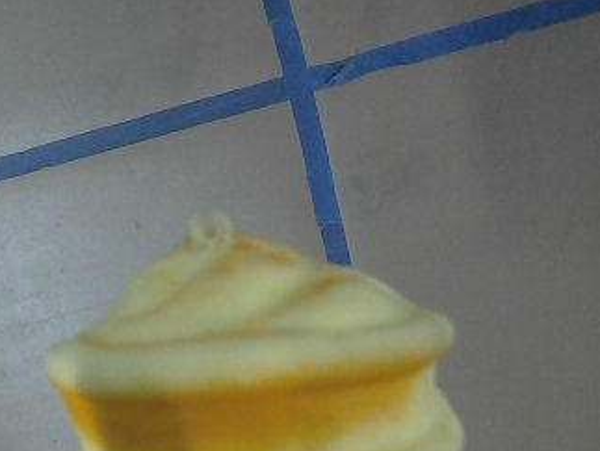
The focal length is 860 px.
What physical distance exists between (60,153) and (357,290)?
0.876 feet

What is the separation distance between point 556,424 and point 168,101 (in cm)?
23.7

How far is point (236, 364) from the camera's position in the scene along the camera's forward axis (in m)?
0.109

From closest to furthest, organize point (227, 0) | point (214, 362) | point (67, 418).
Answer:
point (214, 362), point (227, 0), point (67, 418)

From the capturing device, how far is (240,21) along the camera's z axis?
347 mm

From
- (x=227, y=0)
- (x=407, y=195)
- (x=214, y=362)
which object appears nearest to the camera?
(x=214, y=362)

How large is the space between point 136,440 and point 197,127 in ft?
0.857

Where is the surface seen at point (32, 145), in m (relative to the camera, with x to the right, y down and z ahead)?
(-0.113, -0.034, 0.359)

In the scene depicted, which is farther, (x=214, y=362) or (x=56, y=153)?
(x=56, y=153)

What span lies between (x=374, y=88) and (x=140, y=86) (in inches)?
3.74

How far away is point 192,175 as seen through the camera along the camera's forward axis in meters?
0.367

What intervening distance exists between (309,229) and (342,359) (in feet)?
0.880

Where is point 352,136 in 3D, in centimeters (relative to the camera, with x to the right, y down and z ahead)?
(2.1, -3.7, 36.6)

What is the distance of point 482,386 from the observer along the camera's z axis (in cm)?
41.1

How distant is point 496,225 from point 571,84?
0.064 meters

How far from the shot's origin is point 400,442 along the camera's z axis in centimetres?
11.6

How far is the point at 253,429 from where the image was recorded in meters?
0.110

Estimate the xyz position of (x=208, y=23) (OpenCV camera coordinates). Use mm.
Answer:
(-36, -80, 347)

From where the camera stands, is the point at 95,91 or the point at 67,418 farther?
the point at 67,418

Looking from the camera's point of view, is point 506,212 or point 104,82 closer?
point 104,82

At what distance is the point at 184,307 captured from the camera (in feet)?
0.380

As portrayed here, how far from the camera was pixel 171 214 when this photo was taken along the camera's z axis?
0.373 metres

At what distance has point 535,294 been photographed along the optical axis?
0.396 metres
